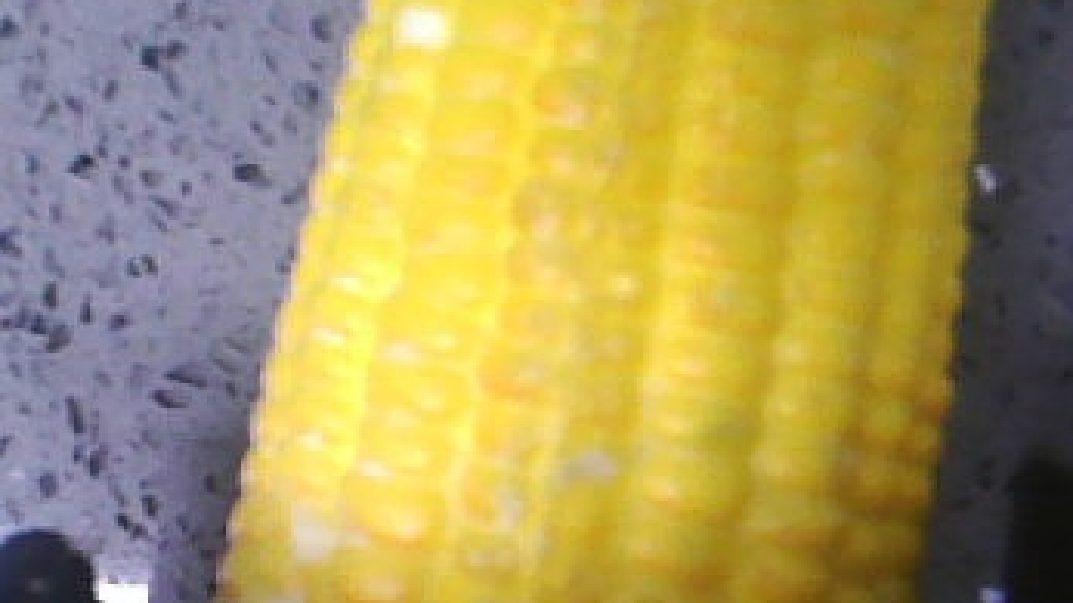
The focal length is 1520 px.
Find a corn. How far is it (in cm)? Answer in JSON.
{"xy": [567, 570], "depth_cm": 9.8}
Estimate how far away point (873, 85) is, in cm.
10.4
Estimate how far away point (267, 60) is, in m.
0.147
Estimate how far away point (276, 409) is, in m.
0.108
